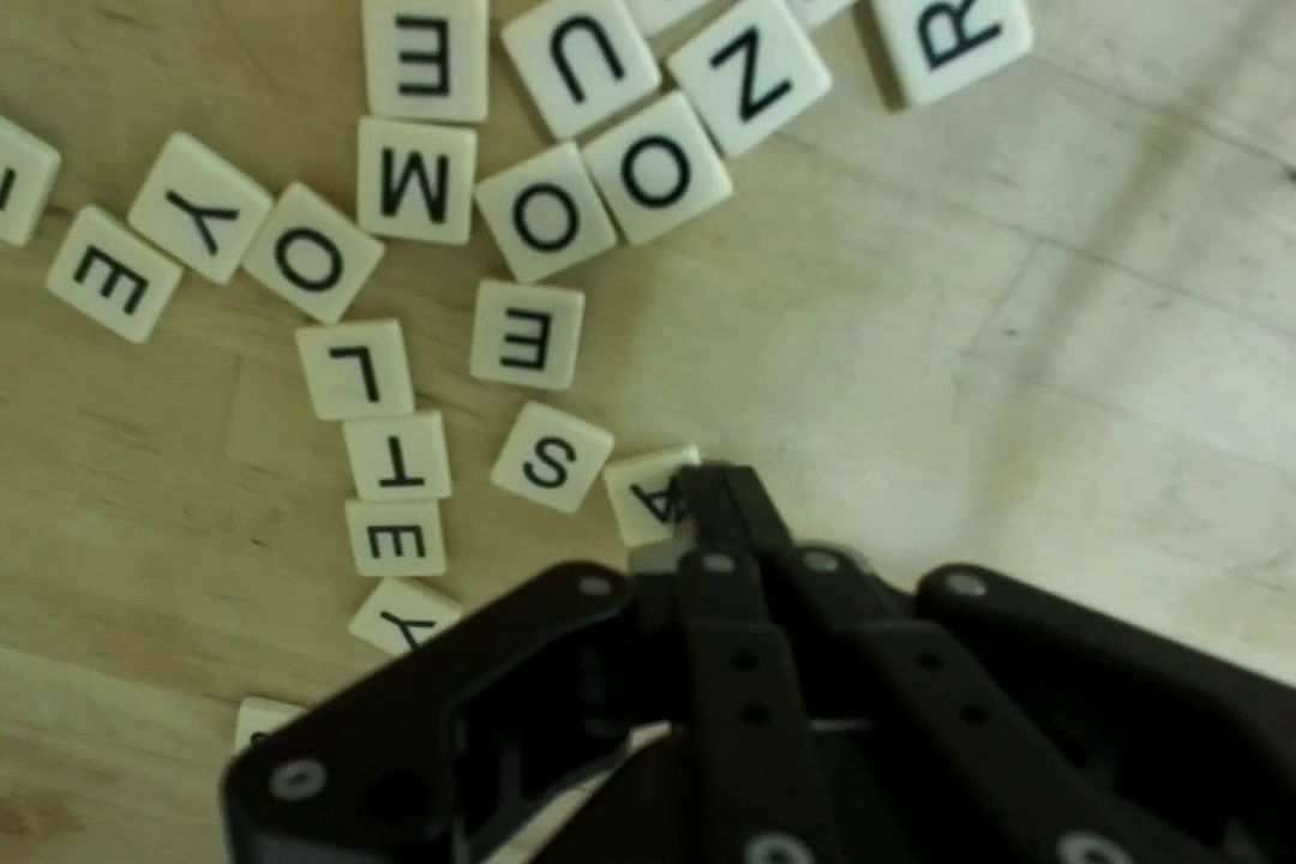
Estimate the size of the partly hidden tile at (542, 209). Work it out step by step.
Actual size: about 1.9 cm
Edges: (522, 163), (569, 267)
Size in pixels = sqrt((569 - 522)^2 + (267 - 163)^2) = 114 px
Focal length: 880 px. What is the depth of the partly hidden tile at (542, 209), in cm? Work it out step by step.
Depth = focal length * actual size / size in pixels = 880 * 1.9 / 114 = 14.7 cm
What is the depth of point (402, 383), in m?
0.163
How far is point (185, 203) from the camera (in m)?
0.147
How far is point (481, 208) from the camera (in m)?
0.146
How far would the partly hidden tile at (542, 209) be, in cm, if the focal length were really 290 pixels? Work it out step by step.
Depth = focal length * actual size / size in pixels = 290 * 1.9 / 114 = 4.8 cm
